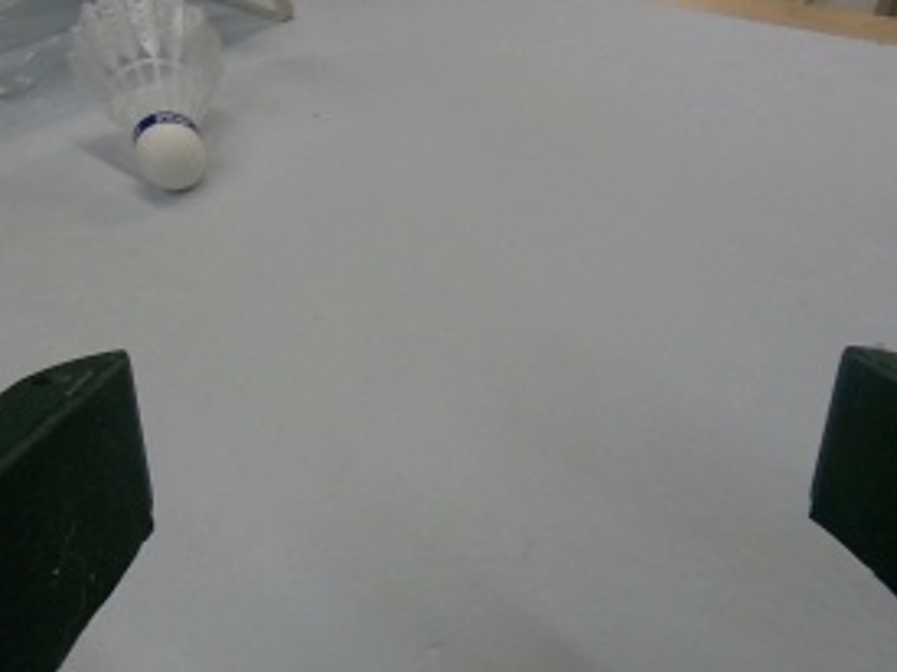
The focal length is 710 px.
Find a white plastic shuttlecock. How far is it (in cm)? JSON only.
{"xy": [145, 47], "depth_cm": 28.4}
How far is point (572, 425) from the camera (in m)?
0.185
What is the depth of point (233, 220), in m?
0.267
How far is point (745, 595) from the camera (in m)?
0.149
